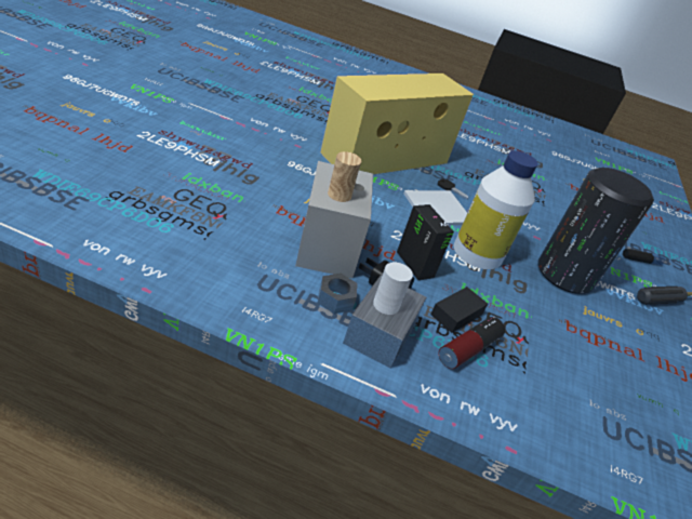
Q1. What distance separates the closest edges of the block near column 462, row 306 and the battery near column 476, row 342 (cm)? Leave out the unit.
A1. 1.1

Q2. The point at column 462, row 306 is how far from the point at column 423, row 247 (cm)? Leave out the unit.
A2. 6.8

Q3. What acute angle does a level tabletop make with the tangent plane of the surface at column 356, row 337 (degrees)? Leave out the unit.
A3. 90

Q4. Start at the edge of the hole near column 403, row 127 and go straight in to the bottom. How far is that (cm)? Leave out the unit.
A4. 0.5

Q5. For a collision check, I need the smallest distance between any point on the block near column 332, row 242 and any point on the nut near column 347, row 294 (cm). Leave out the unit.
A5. 1.6

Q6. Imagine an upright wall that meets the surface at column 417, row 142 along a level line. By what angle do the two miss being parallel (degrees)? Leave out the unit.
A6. 1

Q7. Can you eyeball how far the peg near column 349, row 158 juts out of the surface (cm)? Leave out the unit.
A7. 3.8

